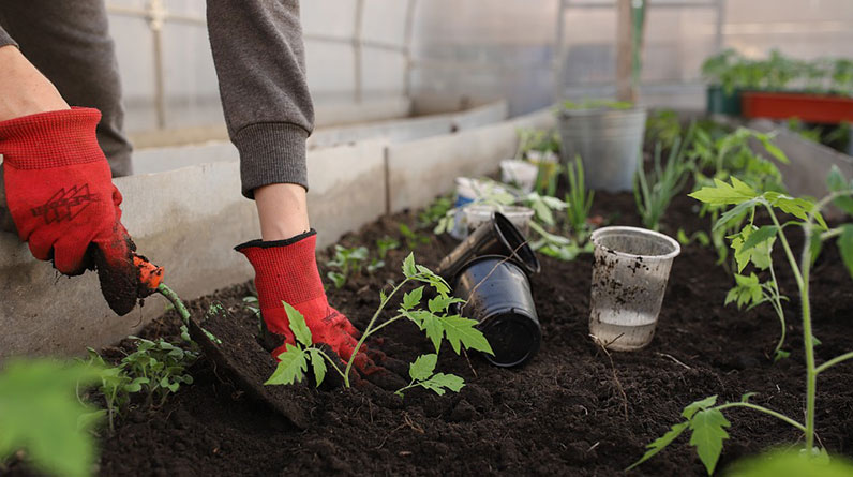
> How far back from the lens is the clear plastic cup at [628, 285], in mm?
1050 millimeters
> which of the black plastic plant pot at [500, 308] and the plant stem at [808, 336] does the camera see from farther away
the black plastic plant pot
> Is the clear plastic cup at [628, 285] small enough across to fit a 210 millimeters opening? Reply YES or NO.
YES
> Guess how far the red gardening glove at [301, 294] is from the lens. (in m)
0.944 meters
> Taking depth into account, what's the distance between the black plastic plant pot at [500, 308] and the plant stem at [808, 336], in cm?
34.9 centimeters
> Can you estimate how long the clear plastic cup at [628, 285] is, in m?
0.149 meters
